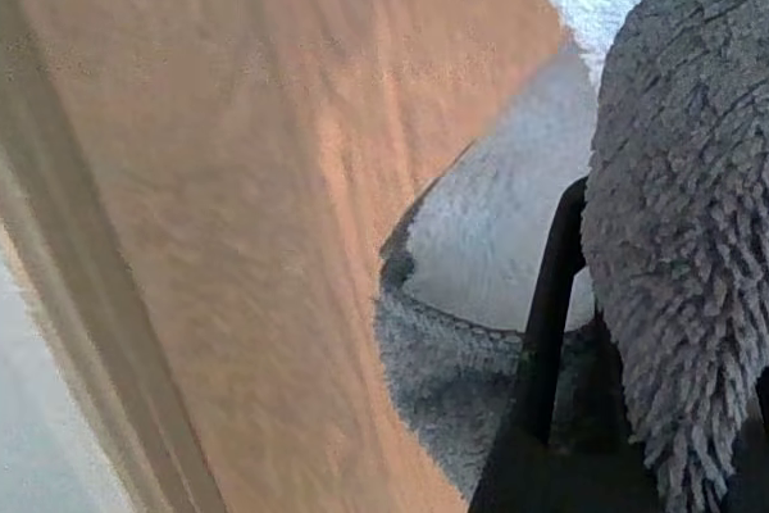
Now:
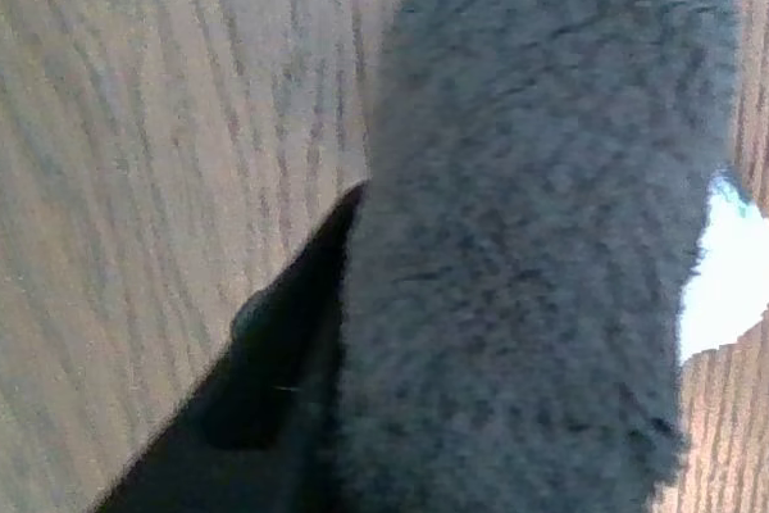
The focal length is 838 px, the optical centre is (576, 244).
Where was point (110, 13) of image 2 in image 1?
out of view
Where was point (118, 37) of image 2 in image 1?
out of view
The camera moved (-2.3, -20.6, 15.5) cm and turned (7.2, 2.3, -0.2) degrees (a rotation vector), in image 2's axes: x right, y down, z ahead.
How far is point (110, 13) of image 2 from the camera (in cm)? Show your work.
Same point in image 1: out of view, so can't triangulate
Depth by eye: about 17.9 cm
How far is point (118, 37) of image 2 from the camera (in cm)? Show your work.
Same point in image 1: out of view, so can't triangulate
Depth by eye: about 18.2 cm
